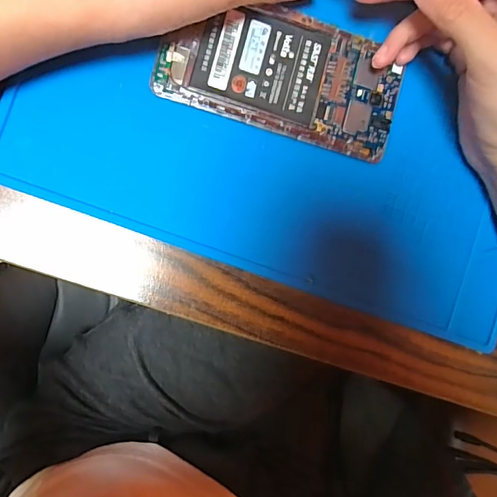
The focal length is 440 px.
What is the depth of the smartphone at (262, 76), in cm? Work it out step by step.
Opposite edges: (165, 38), (395, 111)
Physical size across the view ≈ 13.9 cm
Size in the image = √((395 − 165)² + (111 − 38)²) = 241 px
Depth = focal length × physical size / size in the image = 440 × 13.9 / 241 = 25.4 cm
